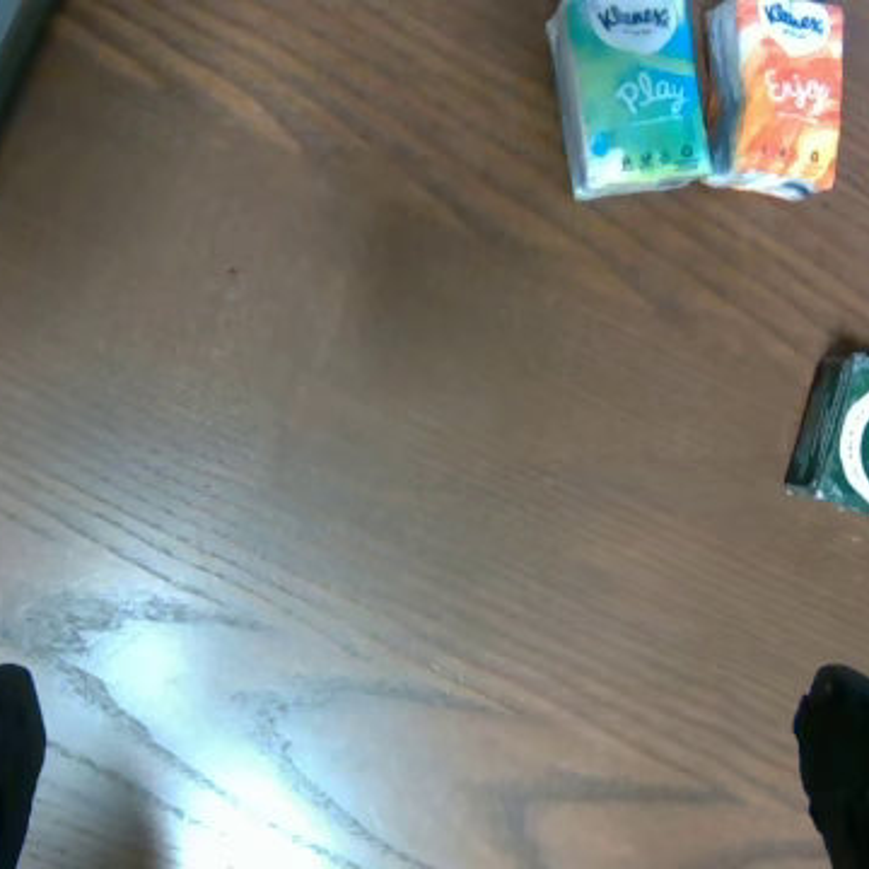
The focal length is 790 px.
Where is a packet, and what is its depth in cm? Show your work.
Pixel: (626, 59)
Endpoints: (561, 102), (697, 83)
Span in the image = √((697 − 561)² + (102 − 83)²) = 137 px
Physical span ≈ 5.3 cm
Distance = focal length × physical span / span in the image = 790 × 5.3 / 137 = 30.6 cm
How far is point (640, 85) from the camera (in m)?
0.30
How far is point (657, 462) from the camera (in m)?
0.34
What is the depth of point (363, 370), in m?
0.32
